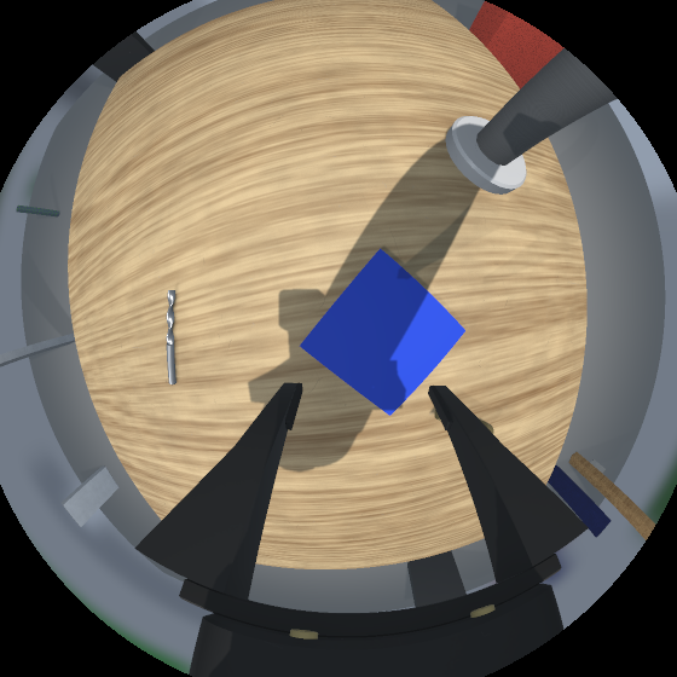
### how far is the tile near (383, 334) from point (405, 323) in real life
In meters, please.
0.020 m

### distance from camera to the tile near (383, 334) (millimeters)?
181 mm

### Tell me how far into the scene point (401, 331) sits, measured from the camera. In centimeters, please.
18.0 cm

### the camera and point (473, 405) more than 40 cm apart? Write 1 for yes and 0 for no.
0

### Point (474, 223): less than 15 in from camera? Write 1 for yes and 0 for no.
1

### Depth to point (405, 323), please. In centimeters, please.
17.9 cm

